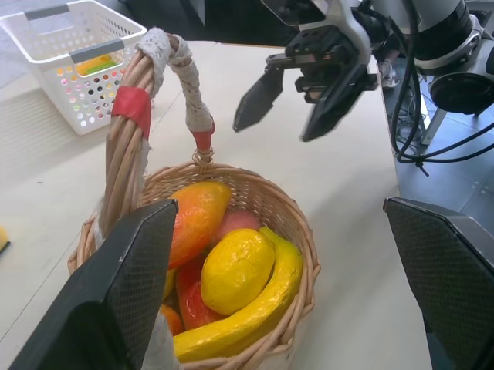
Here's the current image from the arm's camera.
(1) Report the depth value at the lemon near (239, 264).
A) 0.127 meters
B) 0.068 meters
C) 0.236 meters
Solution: C
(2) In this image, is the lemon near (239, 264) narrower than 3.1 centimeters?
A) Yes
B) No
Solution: B
